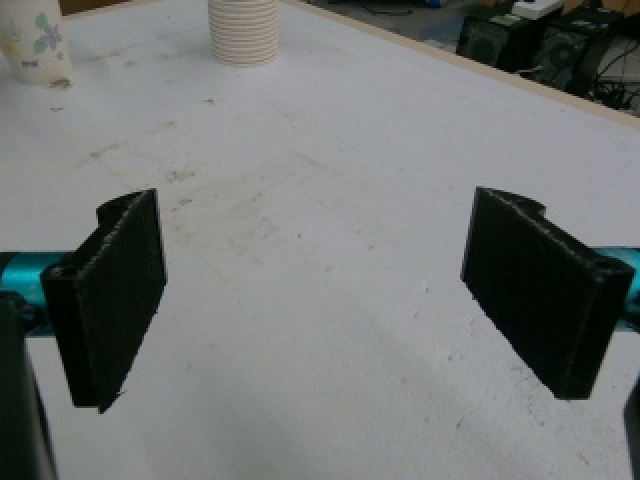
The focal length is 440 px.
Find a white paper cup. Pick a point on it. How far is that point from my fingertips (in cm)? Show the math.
Where the fingertips would meet: pixel (314, 264), depth ≈ 11.2 cm
White paper cup: pixel (25, 25), depth ≈ 38.6 cm
Ahead = object depth − fingertip depth = 38.6 − 11.2 = 27.4 cm
Right of the fingertips ≈ -23.7 cm
Down from the fingertips ≈ -19.8 cm
Distance = √(ahead² + right² + down²) = √(27.4² + (-23.7)² + (-19.8)²) = 41.3 cm
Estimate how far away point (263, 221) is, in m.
0.282
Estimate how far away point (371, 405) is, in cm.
19.5
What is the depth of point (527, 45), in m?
1.448
